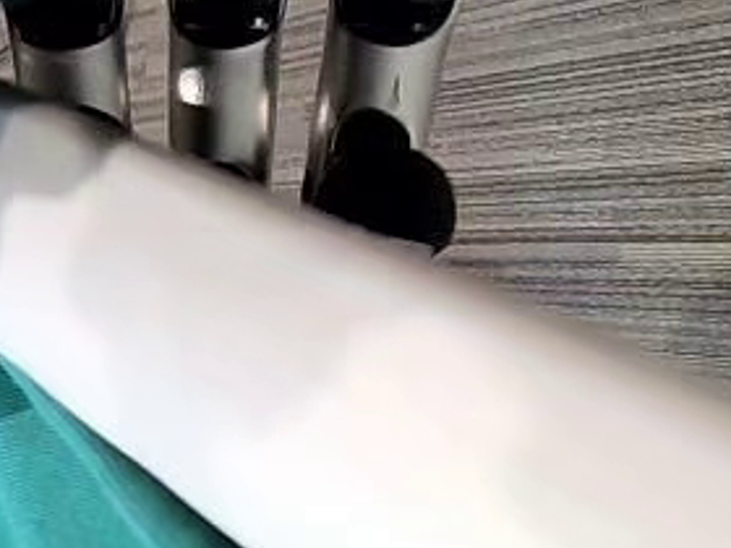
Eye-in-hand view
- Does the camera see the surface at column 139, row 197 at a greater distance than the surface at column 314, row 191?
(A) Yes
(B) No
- (B) No
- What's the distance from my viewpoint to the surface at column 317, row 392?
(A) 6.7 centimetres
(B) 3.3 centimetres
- (A) 6.7 centimetres
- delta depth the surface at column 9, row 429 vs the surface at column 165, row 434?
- 2.4 centimetres
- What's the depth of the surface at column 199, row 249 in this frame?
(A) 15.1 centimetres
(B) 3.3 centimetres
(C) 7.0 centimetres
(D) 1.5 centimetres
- (C) 7.0 centimetres
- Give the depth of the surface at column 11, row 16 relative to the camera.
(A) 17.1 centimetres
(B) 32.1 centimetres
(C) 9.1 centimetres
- (C) 9.1 centimetres
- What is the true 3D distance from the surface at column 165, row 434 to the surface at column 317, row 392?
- 1.4 centimetres
